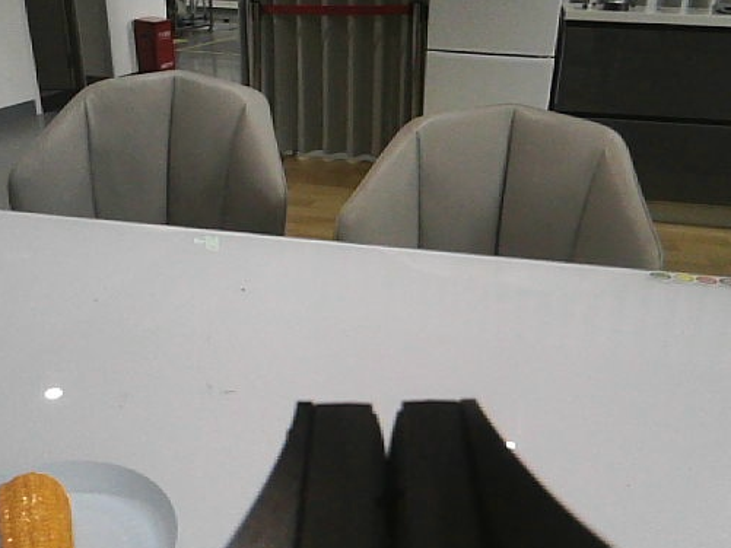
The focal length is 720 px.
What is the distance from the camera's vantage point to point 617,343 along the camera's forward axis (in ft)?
2.518

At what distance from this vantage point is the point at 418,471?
0.308 ft

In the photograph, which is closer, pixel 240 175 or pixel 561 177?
pixel 561 177

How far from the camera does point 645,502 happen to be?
1.776 feet

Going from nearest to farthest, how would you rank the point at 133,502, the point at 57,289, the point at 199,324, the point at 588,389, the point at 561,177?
1. the point at 133,502
2. the point at 588,389
3. the point at 199,324
4. the point at 57,289
5. the point at 561,177

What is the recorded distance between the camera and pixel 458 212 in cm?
113.4

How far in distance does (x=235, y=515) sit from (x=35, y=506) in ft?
0.428

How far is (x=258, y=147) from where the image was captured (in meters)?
1.239

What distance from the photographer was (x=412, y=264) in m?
0.945

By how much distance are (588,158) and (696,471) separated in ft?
1.994

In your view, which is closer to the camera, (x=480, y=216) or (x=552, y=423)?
(x=552, y=423)

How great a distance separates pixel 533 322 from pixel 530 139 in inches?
16.23

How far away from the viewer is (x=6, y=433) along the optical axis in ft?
1.964

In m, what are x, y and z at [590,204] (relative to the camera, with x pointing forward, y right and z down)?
(1.075, 0.337, -0.104)

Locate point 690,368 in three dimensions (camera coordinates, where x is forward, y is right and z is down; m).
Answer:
(0.724, 0.327, 0.094)

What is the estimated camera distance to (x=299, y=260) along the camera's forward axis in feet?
3.098

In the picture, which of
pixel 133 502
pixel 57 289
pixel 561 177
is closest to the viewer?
pixel 133 502

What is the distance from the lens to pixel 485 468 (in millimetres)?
91

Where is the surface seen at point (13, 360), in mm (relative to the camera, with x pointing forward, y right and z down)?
(701, -337, 83)

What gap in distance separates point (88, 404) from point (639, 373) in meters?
0.518

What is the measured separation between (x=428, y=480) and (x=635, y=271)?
3.012 ft

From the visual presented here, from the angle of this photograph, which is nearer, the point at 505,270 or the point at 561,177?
the point at 505,270

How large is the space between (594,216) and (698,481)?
1.859 feet
